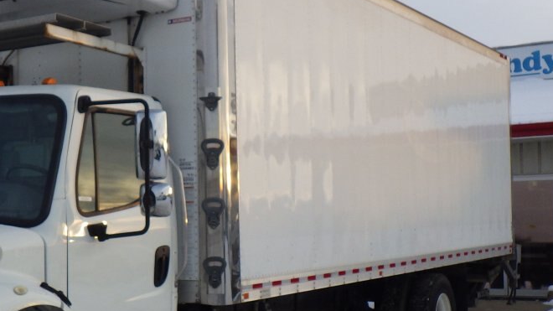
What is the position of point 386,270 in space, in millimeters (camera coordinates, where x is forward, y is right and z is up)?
(9163, 1048, -1103)

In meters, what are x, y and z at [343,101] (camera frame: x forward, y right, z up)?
(8.47, 0.59, 0.47)

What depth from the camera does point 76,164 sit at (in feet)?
18.4

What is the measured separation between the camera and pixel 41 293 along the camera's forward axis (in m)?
5.15

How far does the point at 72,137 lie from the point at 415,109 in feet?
17.1

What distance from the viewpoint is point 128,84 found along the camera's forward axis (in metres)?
6.74

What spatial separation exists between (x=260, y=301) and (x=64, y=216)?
243 cm

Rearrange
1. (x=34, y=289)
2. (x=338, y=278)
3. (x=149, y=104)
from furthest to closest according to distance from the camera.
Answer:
(x=338, y=278)
(x=149, y=104)
(x=34, y=289)

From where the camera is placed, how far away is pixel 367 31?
9.03 metres

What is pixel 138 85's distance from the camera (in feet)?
22.1

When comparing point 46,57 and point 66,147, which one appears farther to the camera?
point 46,57

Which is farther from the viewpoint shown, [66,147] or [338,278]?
[338,278]

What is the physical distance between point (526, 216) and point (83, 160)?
1394cm

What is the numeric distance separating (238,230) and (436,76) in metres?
4.79

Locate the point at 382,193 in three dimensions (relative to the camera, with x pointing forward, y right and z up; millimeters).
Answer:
(9093, 996, -360)

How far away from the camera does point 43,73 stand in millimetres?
7022

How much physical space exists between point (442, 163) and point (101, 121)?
5670mm

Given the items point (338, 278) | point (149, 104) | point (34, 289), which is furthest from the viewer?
point (338, 278)

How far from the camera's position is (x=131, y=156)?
6043 millimetres

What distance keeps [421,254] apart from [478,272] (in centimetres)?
274

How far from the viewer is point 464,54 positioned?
38.5 ft

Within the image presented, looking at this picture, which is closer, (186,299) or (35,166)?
(35,166)

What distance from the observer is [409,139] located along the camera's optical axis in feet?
32.4
